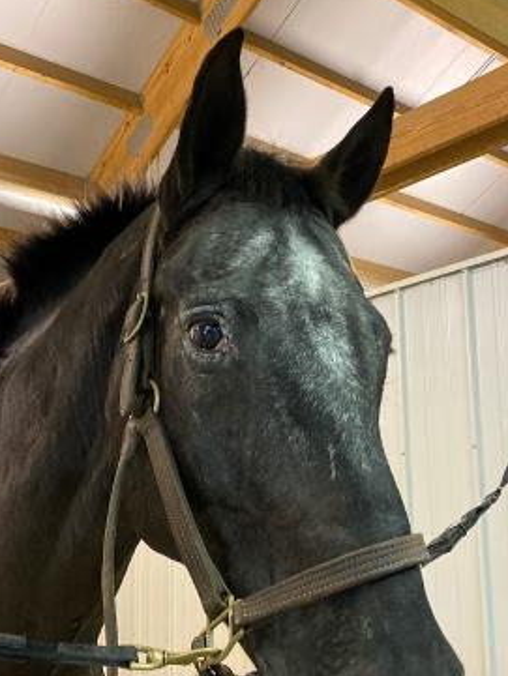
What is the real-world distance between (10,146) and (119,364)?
13.8ft

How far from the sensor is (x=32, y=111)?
4839 millimetres

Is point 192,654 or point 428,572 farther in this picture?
point 428,572

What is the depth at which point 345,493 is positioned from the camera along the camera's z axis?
0.90 m

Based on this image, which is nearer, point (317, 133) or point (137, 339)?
point (137, 339)

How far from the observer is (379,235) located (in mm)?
6190

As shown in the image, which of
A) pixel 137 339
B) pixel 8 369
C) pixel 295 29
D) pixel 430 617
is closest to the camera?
pixel 430 617

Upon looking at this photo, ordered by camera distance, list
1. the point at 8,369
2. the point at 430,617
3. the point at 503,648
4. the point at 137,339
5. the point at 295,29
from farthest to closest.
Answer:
1. the point at 295,29
2. the point at 503,648
3. the point at 8,369
4. the point at 137,339
5. the point at 430,617

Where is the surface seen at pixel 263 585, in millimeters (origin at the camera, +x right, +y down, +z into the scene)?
(11, 293, 935)

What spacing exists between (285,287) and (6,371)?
610 mm

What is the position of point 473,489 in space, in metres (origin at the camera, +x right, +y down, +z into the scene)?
(0.78, 0.54, 2.81)

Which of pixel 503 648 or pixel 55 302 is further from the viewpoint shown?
pixel 503 648

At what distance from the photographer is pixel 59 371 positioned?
126 cm

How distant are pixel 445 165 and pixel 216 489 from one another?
2.50m

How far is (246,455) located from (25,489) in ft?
1.46

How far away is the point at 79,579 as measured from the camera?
121 centimetres

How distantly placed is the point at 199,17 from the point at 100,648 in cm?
409

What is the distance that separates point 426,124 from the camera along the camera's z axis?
3.10 m

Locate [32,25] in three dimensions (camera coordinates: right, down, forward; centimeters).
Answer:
(-116, -163, 440)

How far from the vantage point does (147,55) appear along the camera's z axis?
4732 millimetres

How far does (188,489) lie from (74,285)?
0.57m

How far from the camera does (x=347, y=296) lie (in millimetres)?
1042

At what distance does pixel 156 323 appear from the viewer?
1.10m
